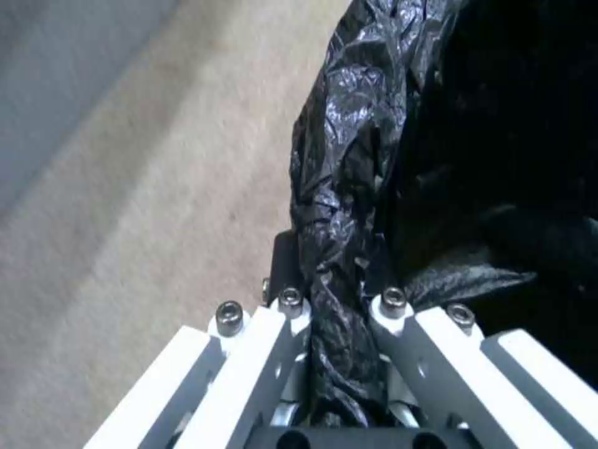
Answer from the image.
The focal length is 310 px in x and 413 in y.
closest to cam between pixel [251, 110] and pixel [74, 328]?
pixel [74, 328]
closest to cam between pixel [237, 106] and pixel [142, 289]?
pixel [142, 289]
closest to cam between pixel [205, 101] and pixel [83, 319]?
pixel [83, 319]
So how far away from us is pixel [316, 123] in this picture, in mm? Digits only.
117
how far between pixel [74, 328] and pixel [142, 289]
(Unit: mm) Digits only.
74
How distant is pixel [316, 123] from pixel [237, 106], in mm? Digits only.
354
